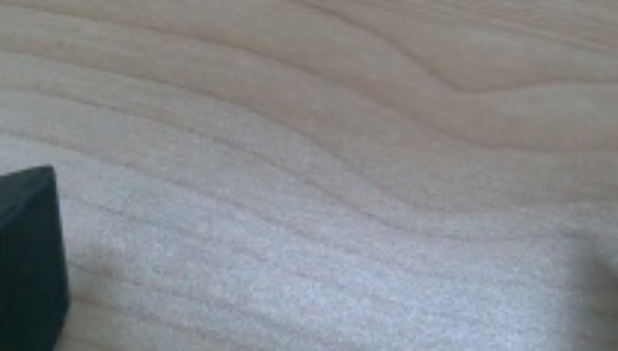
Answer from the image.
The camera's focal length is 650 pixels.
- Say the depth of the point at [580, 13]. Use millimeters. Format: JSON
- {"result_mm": 125}
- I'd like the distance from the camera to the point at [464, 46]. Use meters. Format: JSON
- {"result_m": 0.121}
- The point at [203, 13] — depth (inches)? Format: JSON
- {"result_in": 4.9}
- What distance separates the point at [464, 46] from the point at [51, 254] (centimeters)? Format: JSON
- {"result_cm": 8.1}
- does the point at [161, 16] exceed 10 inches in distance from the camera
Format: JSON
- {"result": false}
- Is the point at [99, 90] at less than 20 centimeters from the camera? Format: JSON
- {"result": true}
